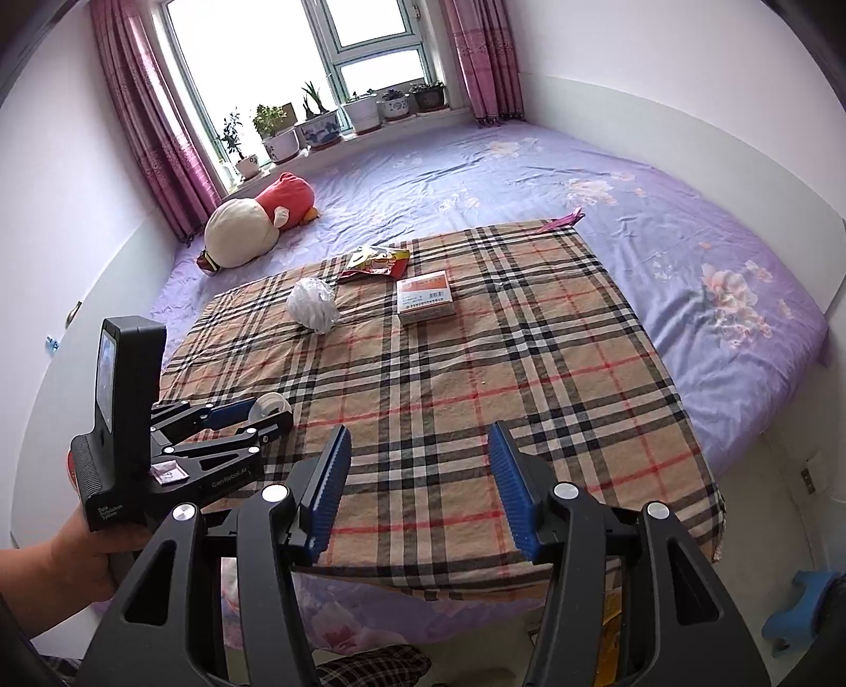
Q1. Could you tell me the width of the orange-white medicine box at (424, 296), in cm? Roughly is fine. Just the number.
A1. 5

Q2. Which one's nearer, the orange-white medicine box at (424, 296) or the plaid cloth at (542, 346)?
A2. plaid cloth

